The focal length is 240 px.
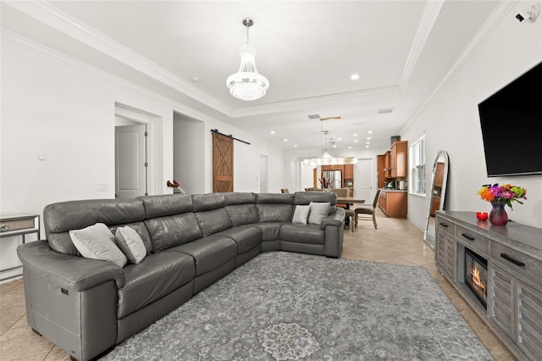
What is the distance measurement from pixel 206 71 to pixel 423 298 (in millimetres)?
4484

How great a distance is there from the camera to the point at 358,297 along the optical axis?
234 cm

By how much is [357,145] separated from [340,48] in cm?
839

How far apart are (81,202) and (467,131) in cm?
461

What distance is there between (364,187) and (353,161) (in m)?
4.24

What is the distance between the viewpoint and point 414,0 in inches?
100.0

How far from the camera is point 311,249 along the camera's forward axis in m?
3.71

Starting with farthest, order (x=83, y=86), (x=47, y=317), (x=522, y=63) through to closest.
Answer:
1. (x=83, y=86)
2. (x=522, y=63)
3. (x=47, y=317)

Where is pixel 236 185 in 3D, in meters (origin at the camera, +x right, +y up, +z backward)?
(-1.15, -0.16, -7.92)

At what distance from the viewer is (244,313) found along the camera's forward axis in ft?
6.76

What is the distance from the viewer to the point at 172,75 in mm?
4309

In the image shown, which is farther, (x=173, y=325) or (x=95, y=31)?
(x=95, y=31)

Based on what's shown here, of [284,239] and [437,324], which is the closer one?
[437,324]

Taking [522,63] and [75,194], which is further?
[75,194]

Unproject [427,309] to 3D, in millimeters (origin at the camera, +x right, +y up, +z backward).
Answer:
(1409, -1165, -2123)

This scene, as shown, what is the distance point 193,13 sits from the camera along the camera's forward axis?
2.74 metres

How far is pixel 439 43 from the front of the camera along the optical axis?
305 centimetres

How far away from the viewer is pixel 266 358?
4.99 ft

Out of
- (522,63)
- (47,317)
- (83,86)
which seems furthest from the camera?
(83,86)

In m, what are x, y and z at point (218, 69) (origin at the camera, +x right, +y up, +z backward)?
(-0.92, 1.93, -4.11)

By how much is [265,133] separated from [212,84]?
398cm

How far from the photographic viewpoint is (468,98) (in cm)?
317

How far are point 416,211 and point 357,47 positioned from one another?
4.60 m
